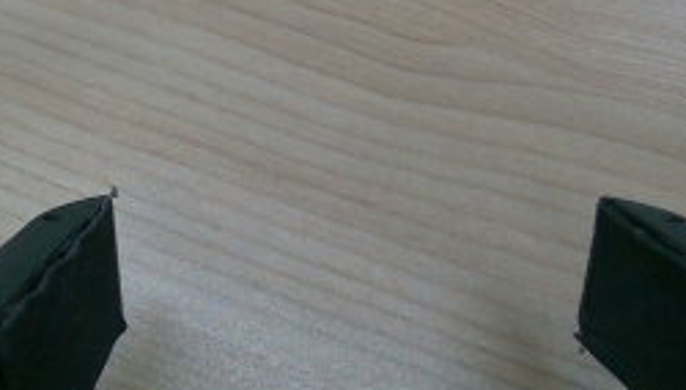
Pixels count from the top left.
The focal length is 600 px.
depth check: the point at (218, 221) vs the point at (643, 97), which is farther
The point at (643, 97).

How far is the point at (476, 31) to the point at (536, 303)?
Approximately 2.7 in.

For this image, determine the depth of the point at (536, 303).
Approximately 4.7 in.

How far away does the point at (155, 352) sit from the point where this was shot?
Approximately 4.1 in.

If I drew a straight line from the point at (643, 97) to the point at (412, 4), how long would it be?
Approximately 2.3 in.

